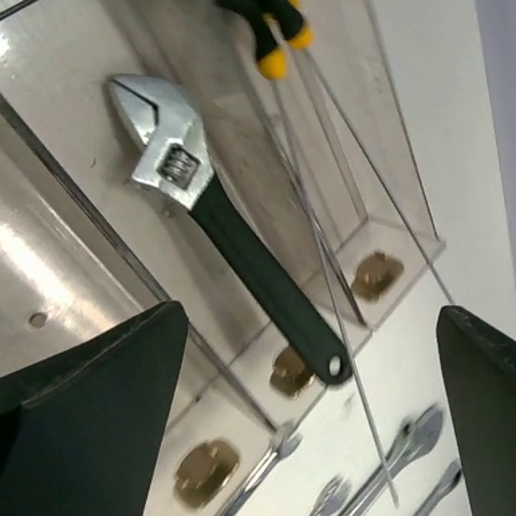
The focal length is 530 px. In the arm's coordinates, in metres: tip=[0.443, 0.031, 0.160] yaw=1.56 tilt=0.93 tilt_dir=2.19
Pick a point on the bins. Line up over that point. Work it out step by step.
Bins: at (15, 260)
Where the gripper would land: (95, 213)
Offset right in the picture ~ -0.036 m
Offset up in the picture ~ -0.012 m
Picture right, in the arm's axes = (cos(yaw), sin(yaw)) = (cos(1.56), sin(1.56)) = (0.011, 1.000)
Picture up, in the arm's axes = (-sin(yaw), cos(yaw)) = (-1.000, 0.011)
Move = offset right * picture right + offset up * picture up = -0.036 * (0.011, 1.000) + (-0.012) * (-1.000, 0.011) = (0.012, -0.036) m
Target = tip + move = (0.443, 0.031) + (0.012, -0.036) = (0.455, -0.005) m
Distance to move = sqrt(0.012**2 + (-0.036)**2) = 0.038 m
Lined up to begin with (within 0.02 m)? 0.038 >= 0.02, so no
